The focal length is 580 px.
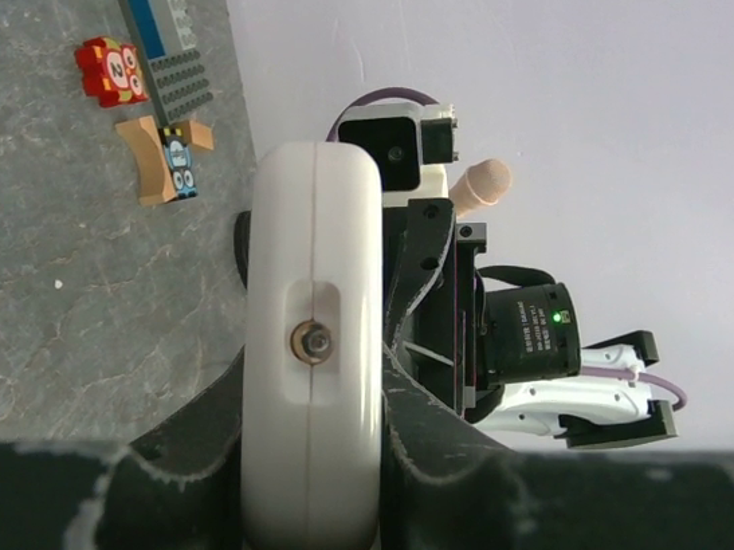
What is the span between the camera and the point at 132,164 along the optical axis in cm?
49.8

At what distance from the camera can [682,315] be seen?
2.752ft

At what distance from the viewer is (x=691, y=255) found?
0.823 metres

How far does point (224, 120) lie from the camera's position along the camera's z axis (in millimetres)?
731

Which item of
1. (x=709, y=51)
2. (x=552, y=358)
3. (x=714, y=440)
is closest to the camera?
(x=552, y=358)

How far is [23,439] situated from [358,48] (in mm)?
693

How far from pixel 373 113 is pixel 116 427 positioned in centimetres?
30.7

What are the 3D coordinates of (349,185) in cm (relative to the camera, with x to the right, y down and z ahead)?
(-0.2, -1.1, 7.3)

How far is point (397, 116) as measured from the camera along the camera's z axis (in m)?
0.292

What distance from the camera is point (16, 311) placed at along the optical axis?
1.133 feet

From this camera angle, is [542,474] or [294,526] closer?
[542,474]

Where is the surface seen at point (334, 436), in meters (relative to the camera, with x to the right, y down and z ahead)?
(-0.004, 0.018, 0.064)

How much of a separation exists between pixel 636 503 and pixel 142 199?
52.1 centimetres

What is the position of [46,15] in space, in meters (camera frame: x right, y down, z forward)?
(-0.241, -0.195, 0.408)

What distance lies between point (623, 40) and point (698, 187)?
22.2 centimetres

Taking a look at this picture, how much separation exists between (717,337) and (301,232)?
36.04 inches

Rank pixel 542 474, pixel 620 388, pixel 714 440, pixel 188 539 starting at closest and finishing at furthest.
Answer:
pixel 542 474 < pixel 188 539 < pixel 620 388 < pixel 714 440

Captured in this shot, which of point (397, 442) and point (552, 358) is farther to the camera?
point (552, 358)

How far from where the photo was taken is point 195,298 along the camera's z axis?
585mm

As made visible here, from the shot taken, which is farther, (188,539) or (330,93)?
(330,93)

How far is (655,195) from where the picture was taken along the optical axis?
81.7cm

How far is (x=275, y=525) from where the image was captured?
0.219 feet

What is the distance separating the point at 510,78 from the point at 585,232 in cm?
24.2
